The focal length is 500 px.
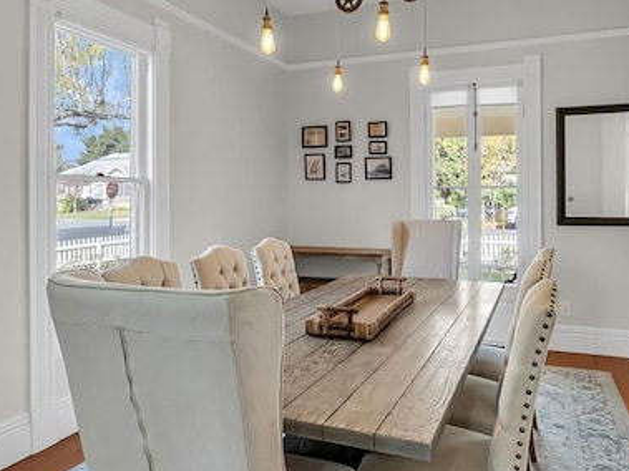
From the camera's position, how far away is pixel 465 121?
4250 millimetres

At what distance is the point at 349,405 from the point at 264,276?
1657mm

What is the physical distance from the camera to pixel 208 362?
3.58 feet

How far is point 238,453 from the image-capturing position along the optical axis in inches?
44.9

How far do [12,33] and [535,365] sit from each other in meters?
2.72

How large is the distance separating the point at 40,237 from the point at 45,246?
5 cm

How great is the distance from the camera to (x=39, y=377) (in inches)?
108

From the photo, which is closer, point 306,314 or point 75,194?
point 306,314

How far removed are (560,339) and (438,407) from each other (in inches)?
124

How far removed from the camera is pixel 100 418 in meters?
1.29

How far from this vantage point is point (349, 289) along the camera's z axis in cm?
298

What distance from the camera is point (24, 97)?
258 centimetres

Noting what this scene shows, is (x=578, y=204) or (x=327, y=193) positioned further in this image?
(x=327, y=193)

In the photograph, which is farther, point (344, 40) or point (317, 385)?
point (344, 40)

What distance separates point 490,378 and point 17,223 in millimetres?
2410

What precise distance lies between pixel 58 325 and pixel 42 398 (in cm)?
181

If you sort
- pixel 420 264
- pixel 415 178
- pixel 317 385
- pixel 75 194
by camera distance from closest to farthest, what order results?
pixel 317 385 → pixel 75 194 → pixel 420 264 → pixel 415 178

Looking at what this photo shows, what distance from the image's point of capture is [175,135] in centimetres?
354

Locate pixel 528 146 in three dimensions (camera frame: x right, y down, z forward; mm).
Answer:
(1812, -749, 3991)

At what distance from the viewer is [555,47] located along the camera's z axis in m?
3.84

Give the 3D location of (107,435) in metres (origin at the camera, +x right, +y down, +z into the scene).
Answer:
(-0.49, 0.48, 1.30)

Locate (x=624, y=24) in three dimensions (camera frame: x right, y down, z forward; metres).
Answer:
(2.46, -1.68, 3.60)

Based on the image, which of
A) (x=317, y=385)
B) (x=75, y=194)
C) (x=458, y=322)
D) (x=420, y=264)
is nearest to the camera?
(x=317, y=385)
